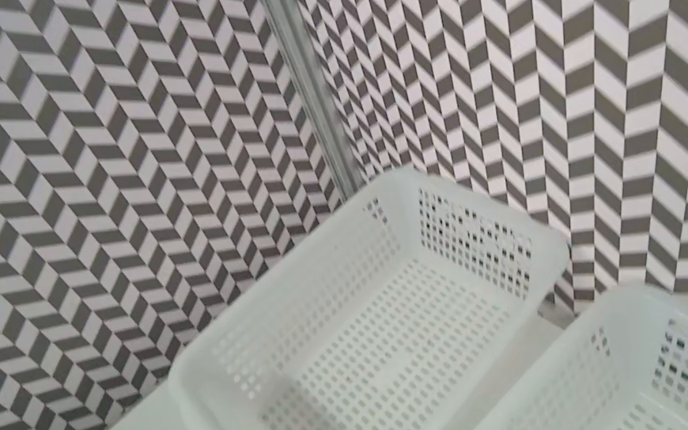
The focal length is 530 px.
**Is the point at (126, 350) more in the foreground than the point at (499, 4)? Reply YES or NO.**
NO.

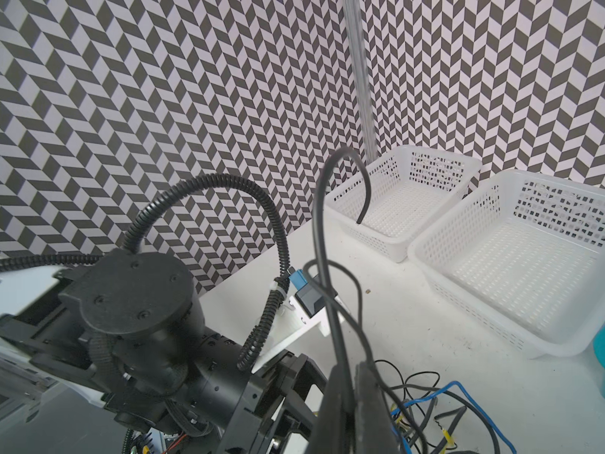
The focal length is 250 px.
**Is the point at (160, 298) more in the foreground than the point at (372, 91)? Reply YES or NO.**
YES.

